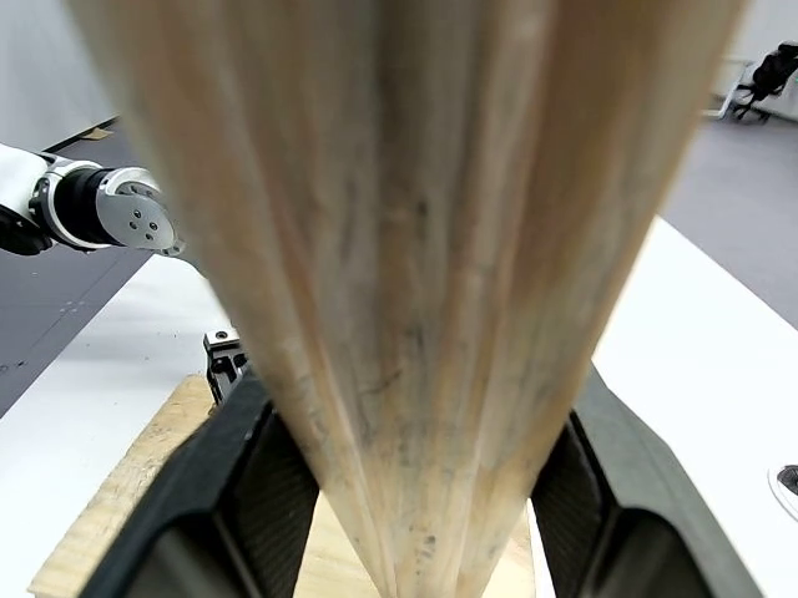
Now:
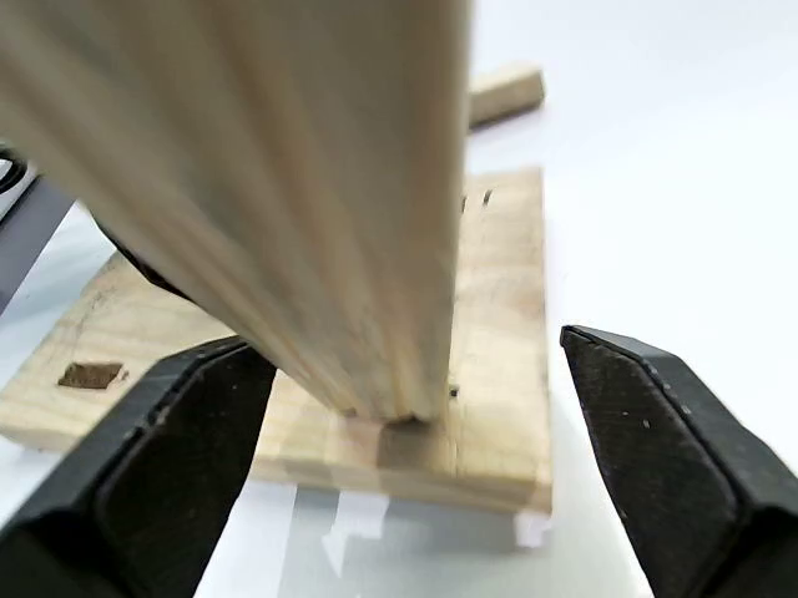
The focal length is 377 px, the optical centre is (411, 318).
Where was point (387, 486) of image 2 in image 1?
out of view
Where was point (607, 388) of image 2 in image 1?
on the gripper
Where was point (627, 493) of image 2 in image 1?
on the gripper
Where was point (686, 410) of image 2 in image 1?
on the gripper
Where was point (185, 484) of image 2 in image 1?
on the gripper
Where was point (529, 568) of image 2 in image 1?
out of view
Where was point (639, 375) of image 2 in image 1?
on the gripper
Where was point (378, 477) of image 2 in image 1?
out of view
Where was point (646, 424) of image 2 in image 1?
on the gripper
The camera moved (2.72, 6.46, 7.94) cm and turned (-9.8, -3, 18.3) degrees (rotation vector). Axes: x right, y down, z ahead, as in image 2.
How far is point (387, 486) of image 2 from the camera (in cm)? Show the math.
In image 1: out of view, so can't triangulate
Estimated depth ≈ 11.5 cm
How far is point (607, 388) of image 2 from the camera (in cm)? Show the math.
In image 1: it moves with the camera, so can't triangulate
Estimated depth ≈ 8.0 cm
